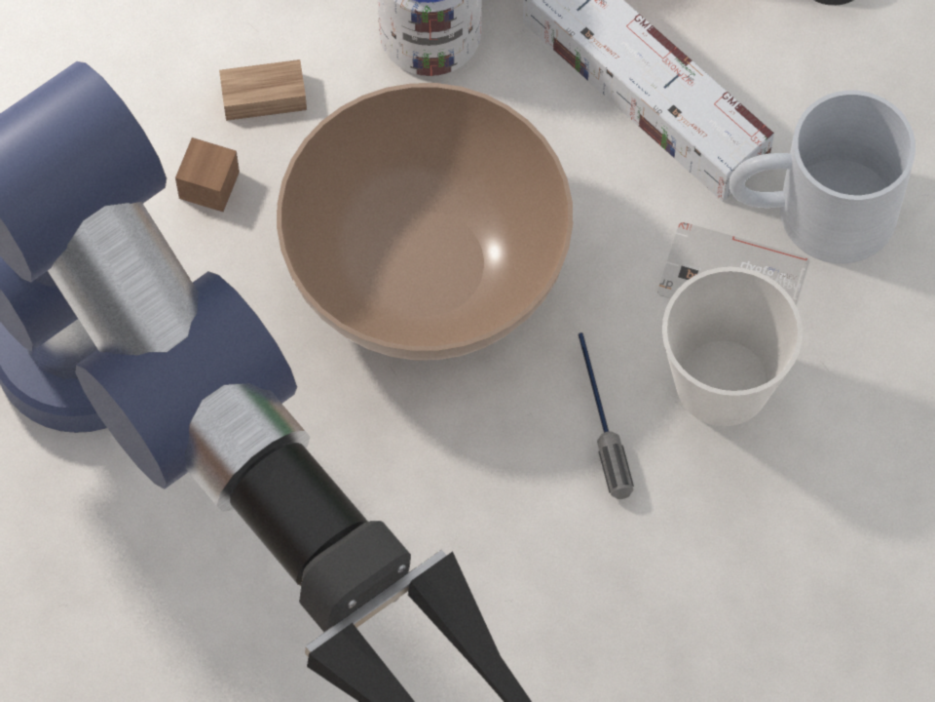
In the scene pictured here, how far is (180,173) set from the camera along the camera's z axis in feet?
6.904

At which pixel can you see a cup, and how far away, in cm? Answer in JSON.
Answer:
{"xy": [729, 342], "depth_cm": 208.6}

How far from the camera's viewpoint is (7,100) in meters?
2.159

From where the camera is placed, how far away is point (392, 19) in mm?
2109

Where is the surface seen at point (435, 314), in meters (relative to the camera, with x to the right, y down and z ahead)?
(-0.020, -0.023, 2.094)

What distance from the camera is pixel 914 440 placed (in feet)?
6.773

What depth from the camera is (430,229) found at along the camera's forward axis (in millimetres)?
2118

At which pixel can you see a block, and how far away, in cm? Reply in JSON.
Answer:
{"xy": [207, 175], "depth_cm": 210.4}

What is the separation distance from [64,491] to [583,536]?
324mm

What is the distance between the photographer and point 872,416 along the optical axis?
2.071 m

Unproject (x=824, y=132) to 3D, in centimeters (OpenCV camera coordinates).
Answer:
(22.7, -13.9, 209.7)

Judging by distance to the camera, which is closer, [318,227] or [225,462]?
[225,462]

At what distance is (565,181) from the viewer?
2.051 metres

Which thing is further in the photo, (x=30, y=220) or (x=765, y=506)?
(x=765, y=506)

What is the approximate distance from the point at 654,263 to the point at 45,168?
498mm

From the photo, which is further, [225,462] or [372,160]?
[372,160]

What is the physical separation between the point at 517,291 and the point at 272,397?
0.315 meters

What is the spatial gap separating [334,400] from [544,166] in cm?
19.8

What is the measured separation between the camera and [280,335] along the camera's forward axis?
209.3cm
